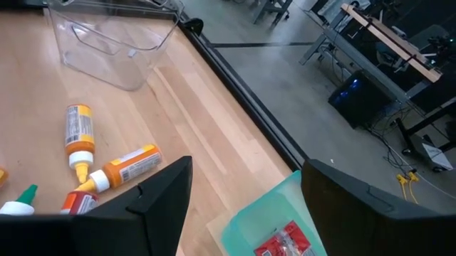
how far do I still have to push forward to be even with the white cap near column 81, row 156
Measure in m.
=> 0.172 meters
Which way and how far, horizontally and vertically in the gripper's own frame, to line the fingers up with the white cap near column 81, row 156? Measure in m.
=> Left: 0.201 meters, down: 0.087 meters
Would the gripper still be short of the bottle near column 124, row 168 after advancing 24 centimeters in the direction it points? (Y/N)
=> N
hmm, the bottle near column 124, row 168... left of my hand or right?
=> Left
